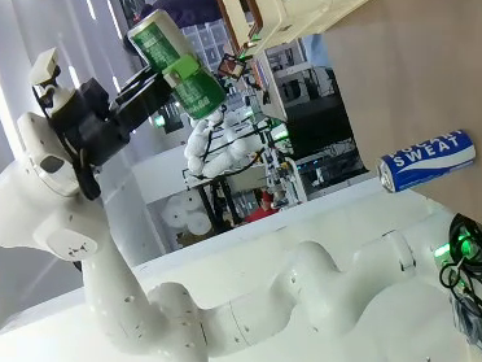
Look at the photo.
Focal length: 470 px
Operator: width check, the blue can seen at (426, 161) vs 1 in: is it wider
Robot: Yes
Operator: Figure out whether the blue can seen at (426, 161) or the held green can seen at (176, 62) is nearer the camera.
Robot: The held green can
